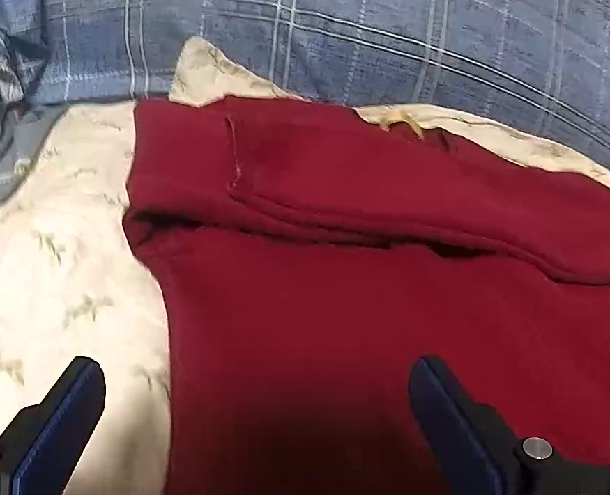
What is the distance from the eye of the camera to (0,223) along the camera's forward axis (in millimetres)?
212

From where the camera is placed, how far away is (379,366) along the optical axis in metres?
0.17

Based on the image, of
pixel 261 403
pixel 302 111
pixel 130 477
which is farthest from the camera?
pixel 302 111

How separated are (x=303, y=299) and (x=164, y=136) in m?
0.13

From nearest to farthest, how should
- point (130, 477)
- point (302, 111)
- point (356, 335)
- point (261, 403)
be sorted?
point (130, 477) < point (261, 403) < point (356, 335) < point (302, 111)

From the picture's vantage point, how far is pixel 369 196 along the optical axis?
225mm

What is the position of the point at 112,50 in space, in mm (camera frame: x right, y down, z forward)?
(-185, -195, 360)

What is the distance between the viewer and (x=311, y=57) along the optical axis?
14.97 inches

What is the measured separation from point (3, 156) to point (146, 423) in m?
0.26

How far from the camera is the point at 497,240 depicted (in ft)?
0.76

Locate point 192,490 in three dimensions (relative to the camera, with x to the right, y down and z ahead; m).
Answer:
(-0.036, 0.084, 0.127)

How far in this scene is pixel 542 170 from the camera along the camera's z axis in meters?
0.33

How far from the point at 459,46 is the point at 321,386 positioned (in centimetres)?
37.6

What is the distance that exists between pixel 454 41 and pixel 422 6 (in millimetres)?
48

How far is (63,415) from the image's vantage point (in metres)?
0.08

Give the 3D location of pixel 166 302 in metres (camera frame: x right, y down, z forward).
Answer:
(-0.061, 0.025, 0.183)

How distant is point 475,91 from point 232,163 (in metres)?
0.31

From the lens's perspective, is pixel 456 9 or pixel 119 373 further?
pixel 456 9

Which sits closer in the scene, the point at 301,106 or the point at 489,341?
the point at 489,341

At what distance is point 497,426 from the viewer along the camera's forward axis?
0.08 metres

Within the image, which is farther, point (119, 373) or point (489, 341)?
point (489, 341)

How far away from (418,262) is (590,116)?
1.273ft

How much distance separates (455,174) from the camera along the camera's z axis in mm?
276
